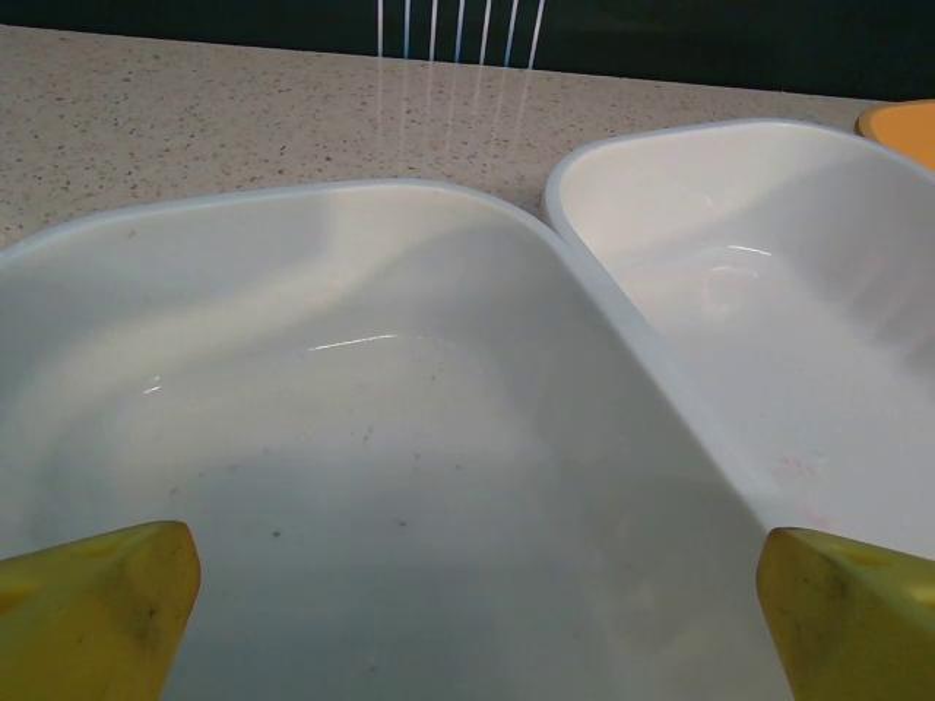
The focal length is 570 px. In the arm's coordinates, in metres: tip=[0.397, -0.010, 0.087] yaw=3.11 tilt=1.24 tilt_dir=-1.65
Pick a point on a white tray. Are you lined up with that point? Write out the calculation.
White tray: at (770, 244)
Where the gripper would land, going straight down: (439, 675)
Offset right in the picture ≈ 0.147 m
Offset up in the picture ≈ 0.184 m
Picture right, in the arm's axes = (cos(yaw), sin(yaw)) = (cos(3.11), sin(3.11)) = (-1.000, 0.032)
Picture up, in the arm's axes = (-sin(yaw), cos(yaw)) = (-0.032, -1.000)
Move = offset right × picture right + offset up × picture up = 0.147 × (-1.000, 0.032) + 0.184 × (-0.032, -1.000) = (-0.153, -0.179) m
New position = tip + move = (0.397, -0.010) + (-0.153, -0.179) = (0.244, -0.189) m
Distance to move = √((-0.153)² + (-0.179)²) = 0.235 m
Lined up (within 0.02 m)? 0.235 ≥ 0.02, so no
